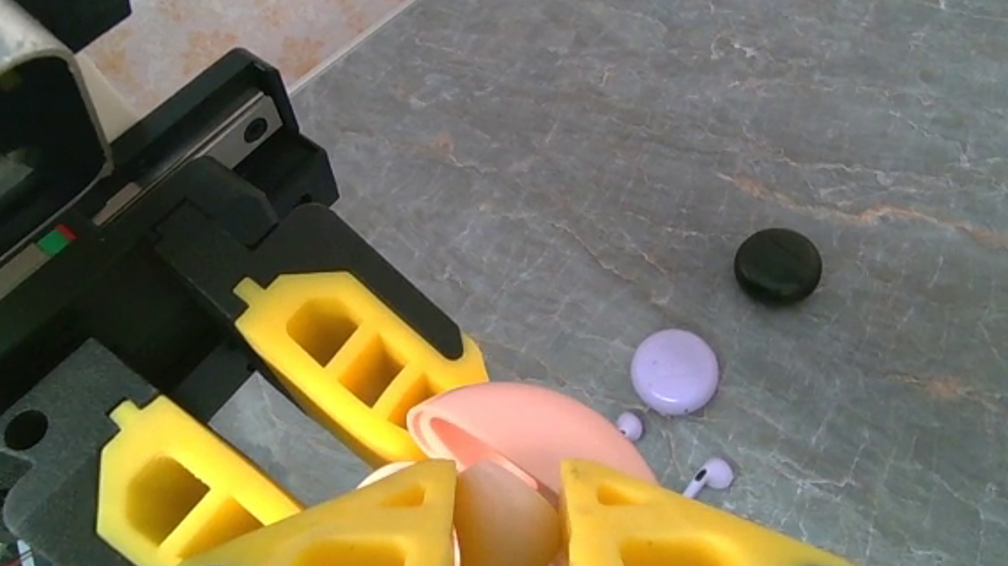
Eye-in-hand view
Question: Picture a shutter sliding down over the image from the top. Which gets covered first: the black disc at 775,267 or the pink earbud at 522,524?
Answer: the black disc

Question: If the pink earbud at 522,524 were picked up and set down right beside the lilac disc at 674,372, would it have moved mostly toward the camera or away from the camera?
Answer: away from the camera

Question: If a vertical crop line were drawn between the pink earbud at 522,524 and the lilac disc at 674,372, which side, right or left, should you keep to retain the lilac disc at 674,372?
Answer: right

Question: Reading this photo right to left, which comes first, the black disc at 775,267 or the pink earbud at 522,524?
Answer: the black disc

